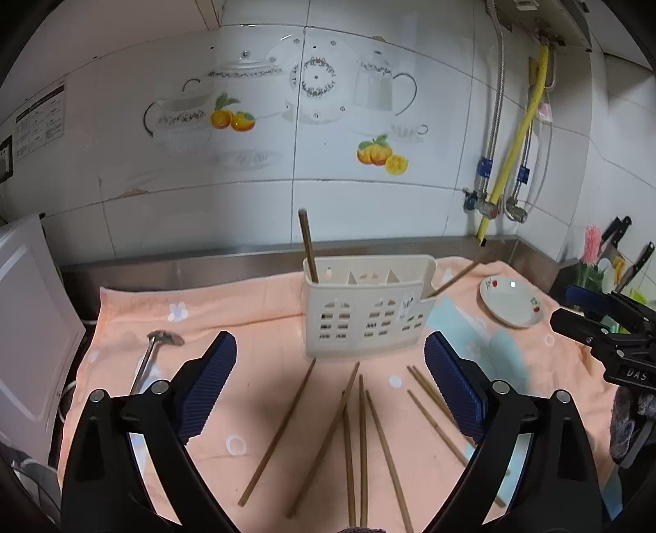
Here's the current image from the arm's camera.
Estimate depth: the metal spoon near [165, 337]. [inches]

12.2 in

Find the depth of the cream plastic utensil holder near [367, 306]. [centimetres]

30.9 cm

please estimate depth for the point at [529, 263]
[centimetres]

55.8 cm

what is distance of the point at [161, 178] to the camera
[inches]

11.8 in

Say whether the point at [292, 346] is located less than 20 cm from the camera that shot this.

no

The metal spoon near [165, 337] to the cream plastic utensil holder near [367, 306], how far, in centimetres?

30.2 cm

